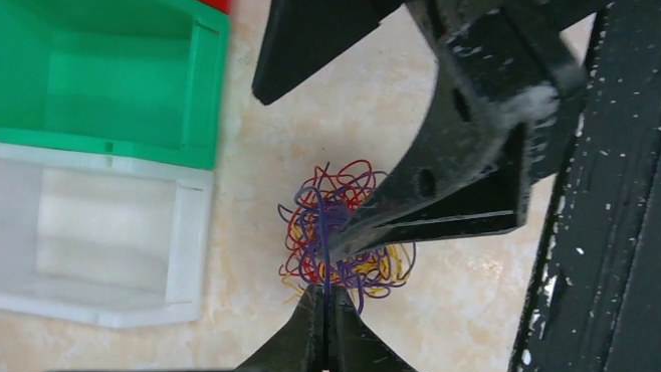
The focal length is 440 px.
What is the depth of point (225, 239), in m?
0.375
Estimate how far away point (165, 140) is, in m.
0.373
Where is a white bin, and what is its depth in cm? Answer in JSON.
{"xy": [76, 235], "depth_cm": 38.9}
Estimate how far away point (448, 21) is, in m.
0.125
